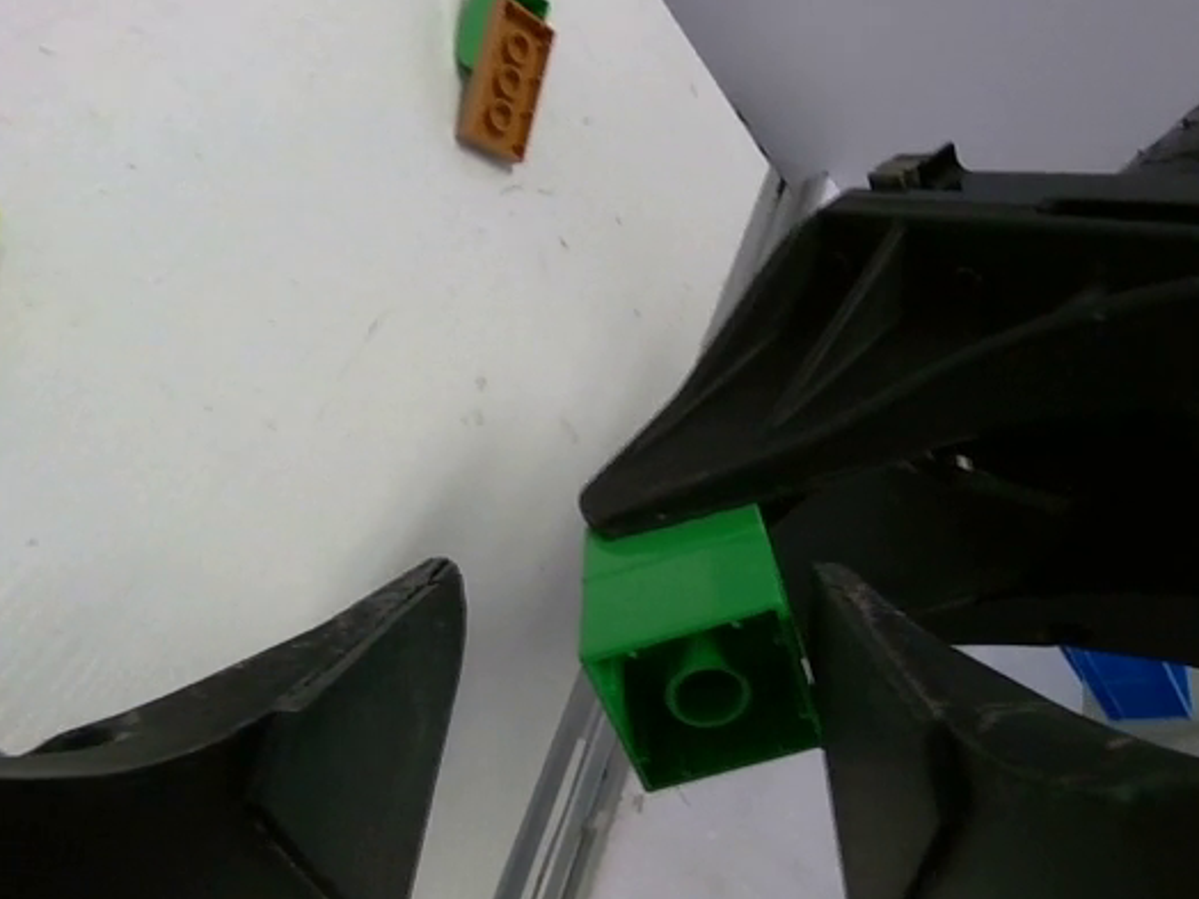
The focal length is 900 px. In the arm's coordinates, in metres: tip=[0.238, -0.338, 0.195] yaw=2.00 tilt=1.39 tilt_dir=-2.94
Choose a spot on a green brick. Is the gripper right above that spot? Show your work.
Green brick: at (692, 650)
Going straight down, the gripper lands at: (630, 582)
Gap right in the image ≈ 0.001 m
Gap up in the image ≈ -0.012 m
Image right, in the arm's axes = (cos(yaw), sin(yaw)) = (cos(2.00), sin(2.00)) = (-0.416, 0.909)
Image up, in the arm's axes = (-sin(yaw), cos(yaw)) = (-0.909, -0.416)
Move = gap right · image right + gap up · image up = 0.001 · (-0.416, 0.909) + (-0.012) · (-0.909, -0.416) = (0.010, 0.006) m
Target = tip + move = (0.238, -0.338) + (0.010, 0.006) = (0.248, -0.332) m
Distance to move = √(0.010² + 0.006²) = 0.012 m
Lined up (within 0.02 m)? 0.012 < 0.02, so yes
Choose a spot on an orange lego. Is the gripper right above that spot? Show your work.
Orange lego: at (504, 85)
Going straight down, the gripper lands at: (630, 582)
Gap right in the image ≈ 0.079 m (as if seen from straight overhead; perspective puts the point's pixel left of the landing spot)
Gap up in the image ≈ 0.280 m
Image right, in the arm's axes = (cos(yaw), sin(yaw)) = (cos(2.00), sin(2.00)) = (-0.416, 0.909)
Image up, in the arm's axes = (-sin(yaw), cos(yaw)) = (-0.909, -0.416)
Move = gap right · image right + gap up · image up = 0.079 · (-0.416, 0.909) + 0.280 · (-0.909, -0.416) = (-0.287, -0.045) m
Target = tip + move = (0.238, -0.338) + (-0.287, -0.045) = (-0.049, -0.383) m
Distance to move = √((-0.287)² + (-0.045)²) = 0.291 m
Lined up (within 0.02 m)? 0.291 ≥ 0.02, so no
